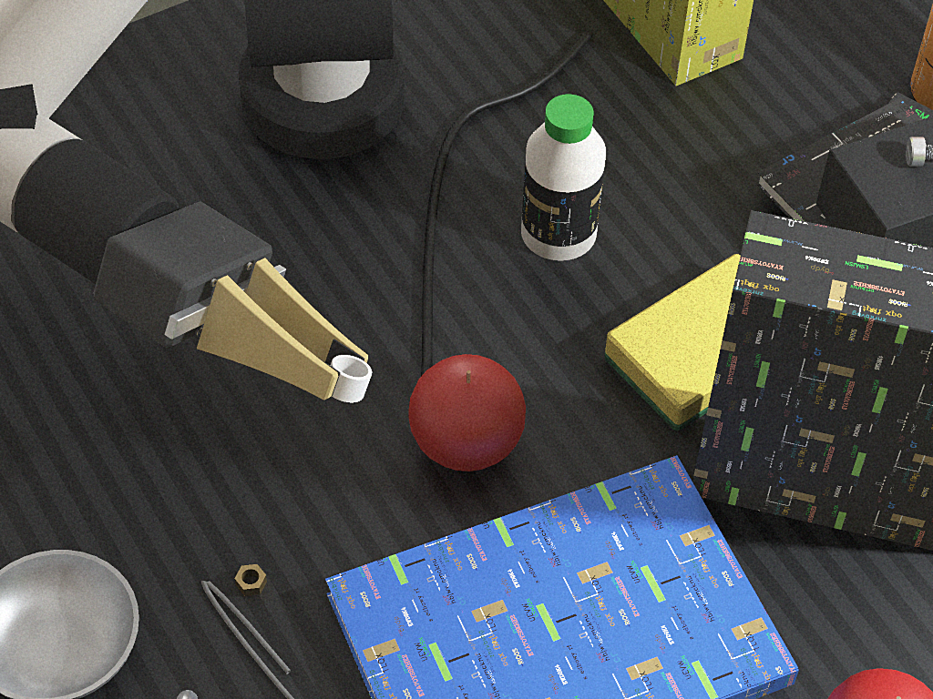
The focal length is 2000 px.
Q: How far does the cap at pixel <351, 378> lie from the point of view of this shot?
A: Looks like 43.7 inches.
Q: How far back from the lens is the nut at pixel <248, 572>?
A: About 46.6 inches.
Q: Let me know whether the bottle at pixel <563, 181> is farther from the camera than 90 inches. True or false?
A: false
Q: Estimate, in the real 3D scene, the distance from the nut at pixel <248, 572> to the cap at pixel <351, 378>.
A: Approximately 6.0 inches.
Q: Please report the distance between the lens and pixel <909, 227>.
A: It's about 49.8 inches away.
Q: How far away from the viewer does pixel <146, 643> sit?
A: About 45.7 inches.
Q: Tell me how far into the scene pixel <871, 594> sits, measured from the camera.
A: 46.8 inches or so.
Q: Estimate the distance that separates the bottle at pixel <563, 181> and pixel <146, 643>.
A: I get 15.2 inches.
